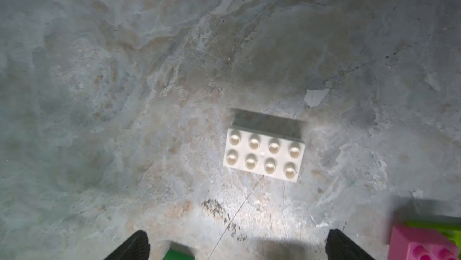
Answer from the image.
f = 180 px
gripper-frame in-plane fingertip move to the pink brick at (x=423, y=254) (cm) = 14 right, 4 down
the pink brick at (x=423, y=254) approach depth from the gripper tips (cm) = 2
